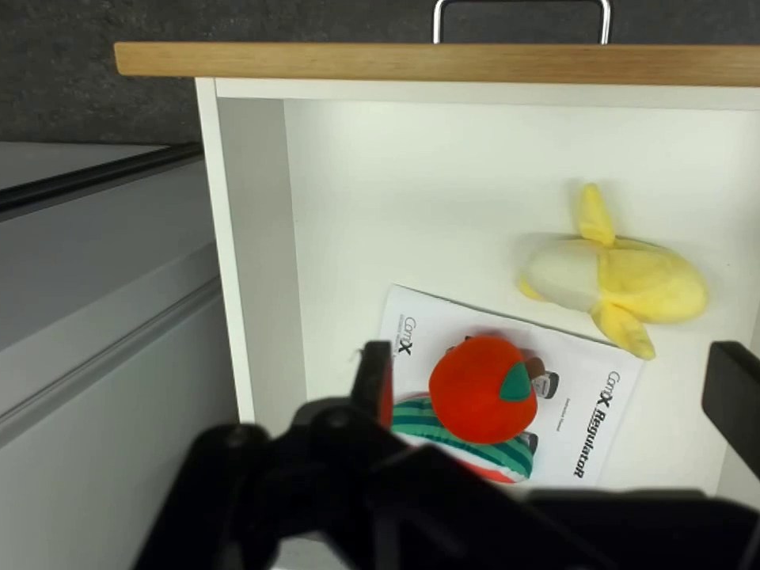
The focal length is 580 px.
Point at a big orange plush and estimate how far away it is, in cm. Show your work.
Pixel: (482, 388)
Edge pixels: (465, 340), (497, 443)
Span in pixels = sqrt((497 - 465)^2 + (443 - 340)^2) = 108 px
True span: about 8.0 cm
Depth = focal length * true span / span in pixels = 580 * 8.0 / 108 = 43.0 cm
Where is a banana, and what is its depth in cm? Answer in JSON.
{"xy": [654, 281], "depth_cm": 38.4}
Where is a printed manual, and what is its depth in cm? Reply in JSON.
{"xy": [589, 420], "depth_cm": 49.8}
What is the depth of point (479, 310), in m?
0.482
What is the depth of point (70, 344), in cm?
42.5
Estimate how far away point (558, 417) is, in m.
0.502
